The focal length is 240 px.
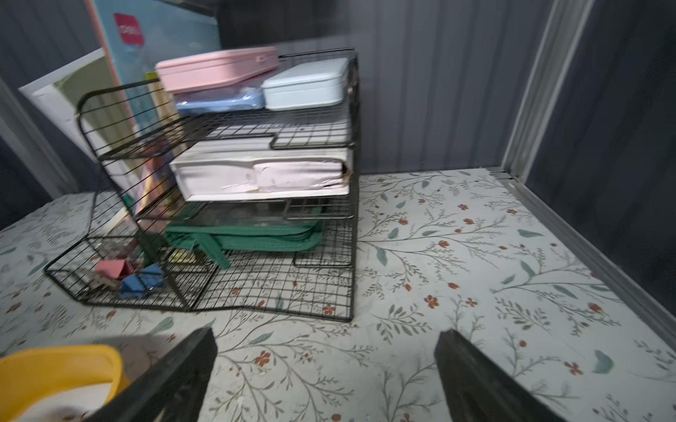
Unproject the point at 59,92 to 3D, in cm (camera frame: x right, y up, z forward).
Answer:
(-25.5, 10.2, 22.4)

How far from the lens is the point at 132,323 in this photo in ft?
1.022

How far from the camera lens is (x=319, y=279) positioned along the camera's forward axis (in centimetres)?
33.6

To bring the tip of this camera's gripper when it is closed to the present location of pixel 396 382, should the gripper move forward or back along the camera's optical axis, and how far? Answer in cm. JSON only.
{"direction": "forward", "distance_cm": 13.5}

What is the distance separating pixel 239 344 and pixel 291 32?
49.1 cm

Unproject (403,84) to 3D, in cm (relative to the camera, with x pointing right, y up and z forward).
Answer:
(15.4, 23.1, 48.1)

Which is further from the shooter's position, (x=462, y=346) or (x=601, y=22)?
(x=601, y=22)

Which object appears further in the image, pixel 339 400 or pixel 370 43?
pixel 370 43

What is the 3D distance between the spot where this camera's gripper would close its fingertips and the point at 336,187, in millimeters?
152

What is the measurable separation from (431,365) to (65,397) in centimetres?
35.9

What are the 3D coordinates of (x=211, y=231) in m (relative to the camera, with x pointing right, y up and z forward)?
(-0.127, -0.025, 0.258)

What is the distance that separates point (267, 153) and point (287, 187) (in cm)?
3.4

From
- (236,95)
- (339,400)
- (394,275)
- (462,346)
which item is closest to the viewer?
(462,346)

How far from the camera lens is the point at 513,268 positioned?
1.043ft

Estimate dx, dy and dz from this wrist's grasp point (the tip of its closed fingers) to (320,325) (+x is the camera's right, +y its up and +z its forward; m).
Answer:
(-0.010, -0.082, 0.187)

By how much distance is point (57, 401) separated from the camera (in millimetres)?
226

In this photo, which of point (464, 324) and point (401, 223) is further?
point (401, 223)

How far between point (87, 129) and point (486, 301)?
1.580 ft

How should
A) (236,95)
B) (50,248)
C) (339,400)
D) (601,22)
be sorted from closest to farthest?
(339,400)
(236,95)
(601,22)
(50,248)

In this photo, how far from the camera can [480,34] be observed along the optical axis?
16.87 inches

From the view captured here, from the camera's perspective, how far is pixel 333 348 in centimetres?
26.1

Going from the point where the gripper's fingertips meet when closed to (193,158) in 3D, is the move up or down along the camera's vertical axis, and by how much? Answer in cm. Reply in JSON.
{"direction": "up", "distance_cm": 9.4}

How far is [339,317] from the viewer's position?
28.2 centimetres

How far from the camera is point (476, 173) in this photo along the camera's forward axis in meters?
0.518

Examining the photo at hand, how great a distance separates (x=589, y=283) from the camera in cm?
29.0

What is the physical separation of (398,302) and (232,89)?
1.014 feet

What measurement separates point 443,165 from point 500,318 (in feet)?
1.200
